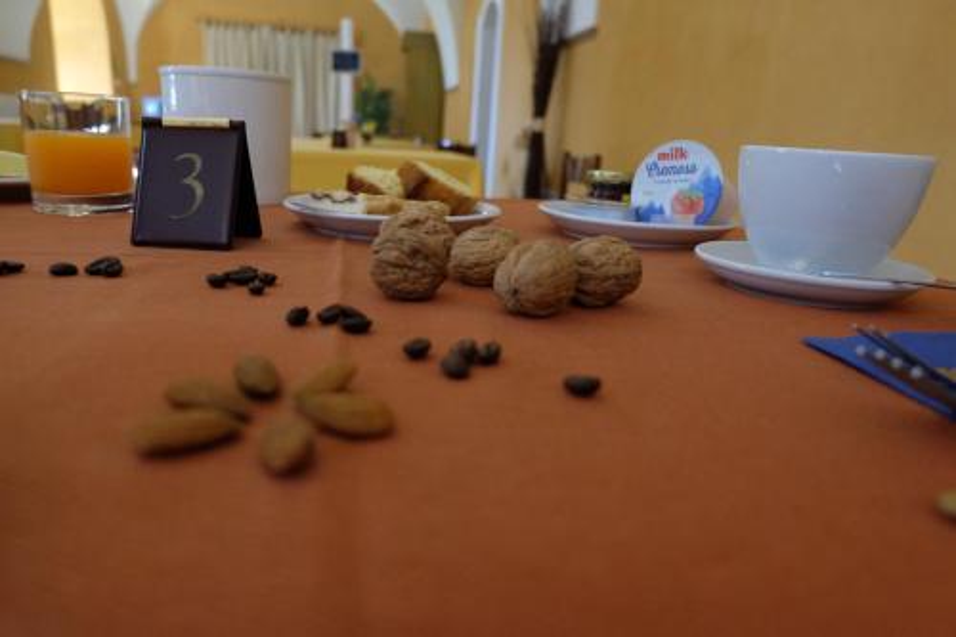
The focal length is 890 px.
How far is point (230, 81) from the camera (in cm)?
73.6
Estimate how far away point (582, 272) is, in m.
0.460
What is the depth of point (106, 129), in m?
0.682
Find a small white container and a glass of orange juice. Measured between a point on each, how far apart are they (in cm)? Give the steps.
Small white container: pixel (243, 106), depth ≈ 74.3 cm
Glass of orange juice: pixel (77, 152), depth ≈ 65.3 cm
Offset in the image plane ≈ 11.2 cm
Depth offset = 74.3 - 65.3 = 9.0 cm
Total distance = sqrt(offset in the image plane^2 + depth offset^2) = sqrt(11.2^2 + 9.0^2) = 14.4 cm
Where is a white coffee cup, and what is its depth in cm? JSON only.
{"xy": [828, 205], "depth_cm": 48.9}
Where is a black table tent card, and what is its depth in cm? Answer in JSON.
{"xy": [194, 184], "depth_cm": 56.9}
